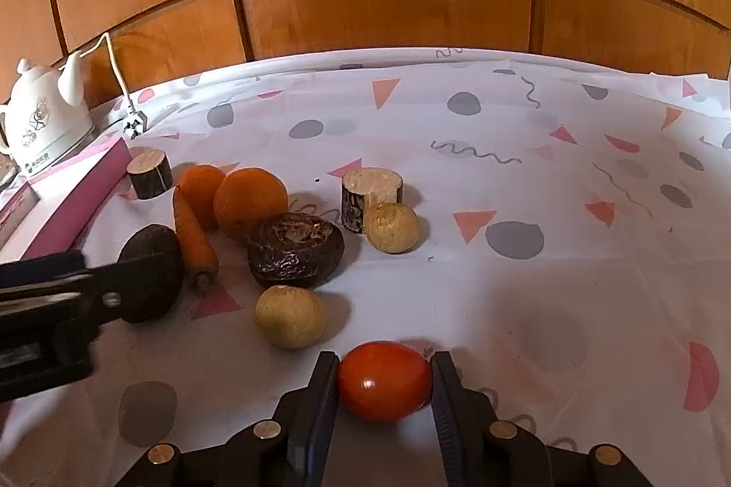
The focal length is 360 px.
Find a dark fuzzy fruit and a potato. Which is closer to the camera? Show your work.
Dark fuzzy fruit: pixel (292, 247), depth ~ 15.1 cm
Potato: pixel (290, 316), depth ~ 12.8 cm
Comparison: 12.8 < 15.1
Closer: potato
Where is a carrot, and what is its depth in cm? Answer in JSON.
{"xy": [202, 266], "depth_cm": 15.7}
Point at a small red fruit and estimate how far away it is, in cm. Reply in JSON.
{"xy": [386, 381], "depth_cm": 10.4}
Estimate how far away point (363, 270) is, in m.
0.165
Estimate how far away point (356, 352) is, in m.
0.114
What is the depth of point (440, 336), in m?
0.137
